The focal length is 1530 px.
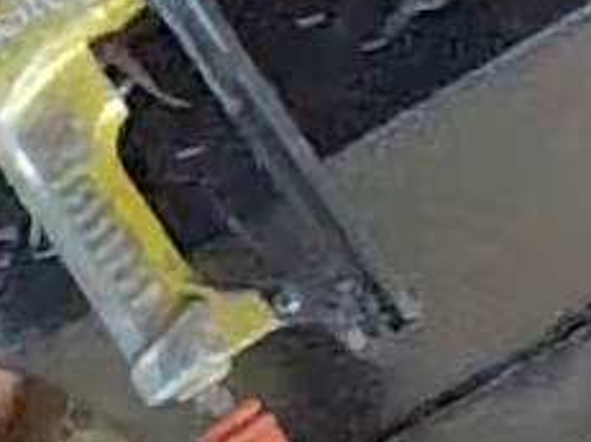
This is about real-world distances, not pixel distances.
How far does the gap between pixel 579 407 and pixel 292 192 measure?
628 millimetres

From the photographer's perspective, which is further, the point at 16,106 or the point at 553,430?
the point at 553,430

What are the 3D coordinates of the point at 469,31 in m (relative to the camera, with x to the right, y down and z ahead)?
(0.068, -0.074, 0.604)

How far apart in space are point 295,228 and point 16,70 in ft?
0.388

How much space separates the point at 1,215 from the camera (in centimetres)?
59.3

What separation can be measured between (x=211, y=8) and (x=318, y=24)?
0.047 metres

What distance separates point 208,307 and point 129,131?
0.079 metres

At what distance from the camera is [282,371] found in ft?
3.389

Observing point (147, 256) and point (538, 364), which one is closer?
point (147, 256)

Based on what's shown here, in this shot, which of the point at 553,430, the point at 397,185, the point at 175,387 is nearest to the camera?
the point at 175,387

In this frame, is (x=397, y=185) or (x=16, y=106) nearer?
(x=16, y=106)

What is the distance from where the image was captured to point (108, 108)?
573mm

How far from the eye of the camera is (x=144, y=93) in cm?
58.0

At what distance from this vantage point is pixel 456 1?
0.605 metres

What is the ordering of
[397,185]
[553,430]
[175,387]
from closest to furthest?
[175,387]
[397,185]
[553,430]

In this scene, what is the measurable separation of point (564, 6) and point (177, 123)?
0.527 ft

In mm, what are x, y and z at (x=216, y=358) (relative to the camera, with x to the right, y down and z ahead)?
(-29, 51, 561)

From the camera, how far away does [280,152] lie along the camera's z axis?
56.7 centimetres

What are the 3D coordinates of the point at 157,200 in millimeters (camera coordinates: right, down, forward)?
(-53, -8, 583)

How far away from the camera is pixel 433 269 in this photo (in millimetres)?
1048

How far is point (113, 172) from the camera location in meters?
0.574

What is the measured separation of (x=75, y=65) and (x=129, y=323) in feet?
0.321

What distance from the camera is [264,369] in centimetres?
103.1
